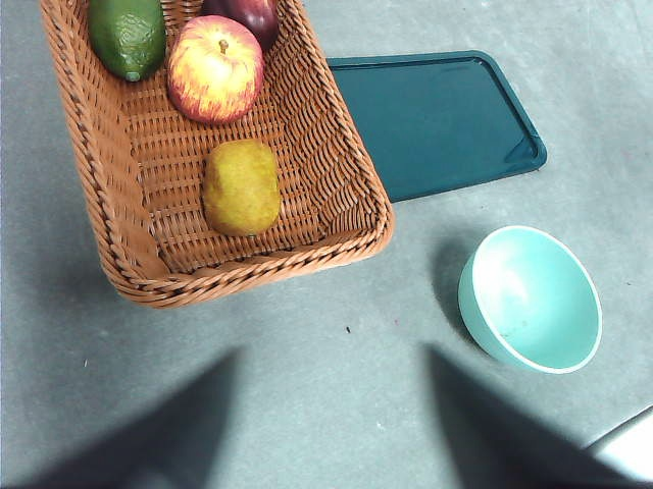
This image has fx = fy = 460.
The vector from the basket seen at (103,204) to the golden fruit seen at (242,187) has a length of 8.5 cm.
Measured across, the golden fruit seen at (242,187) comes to 5.2 cm.
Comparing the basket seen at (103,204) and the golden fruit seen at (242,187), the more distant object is the golden fruit.
